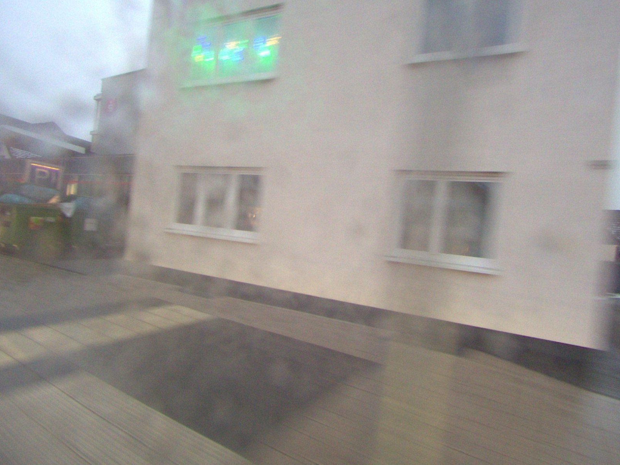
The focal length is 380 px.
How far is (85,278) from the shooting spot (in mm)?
7347

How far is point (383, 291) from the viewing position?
18.2ft

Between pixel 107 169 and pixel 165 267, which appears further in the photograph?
pixel 107 169

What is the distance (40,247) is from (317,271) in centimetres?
905

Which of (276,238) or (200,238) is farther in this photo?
(200,238)

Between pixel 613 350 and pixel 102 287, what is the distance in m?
9.83

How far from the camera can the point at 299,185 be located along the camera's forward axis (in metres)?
6.28

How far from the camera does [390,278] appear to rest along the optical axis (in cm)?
551

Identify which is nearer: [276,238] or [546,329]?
[546,329]

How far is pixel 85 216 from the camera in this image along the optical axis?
436 inches

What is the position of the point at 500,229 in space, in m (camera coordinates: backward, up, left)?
(-4.91, 0.04, -2.46)

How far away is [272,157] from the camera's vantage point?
6.59 metres

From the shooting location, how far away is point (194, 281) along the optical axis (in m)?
7.19

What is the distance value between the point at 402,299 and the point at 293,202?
2314 millimetres

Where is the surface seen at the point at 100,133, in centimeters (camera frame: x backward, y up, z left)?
(-3145, 773, 1696)

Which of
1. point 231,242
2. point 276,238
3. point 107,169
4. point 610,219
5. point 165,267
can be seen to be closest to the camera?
point 610,219

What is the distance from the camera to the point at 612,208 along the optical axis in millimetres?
4359

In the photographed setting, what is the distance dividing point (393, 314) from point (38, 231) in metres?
9.59

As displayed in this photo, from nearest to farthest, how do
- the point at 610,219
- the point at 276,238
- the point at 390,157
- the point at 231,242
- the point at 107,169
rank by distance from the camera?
the point at 610,219 → the point at 390,157 → the point at 276,238 → the point at 231,242 → the point at 107,169

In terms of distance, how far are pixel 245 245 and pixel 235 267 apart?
0.44 meters

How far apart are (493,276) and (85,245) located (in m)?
11.0

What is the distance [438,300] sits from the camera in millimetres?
5154

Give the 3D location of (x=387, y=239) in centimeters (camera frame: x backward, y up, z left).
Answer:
(-559, -10, -114)
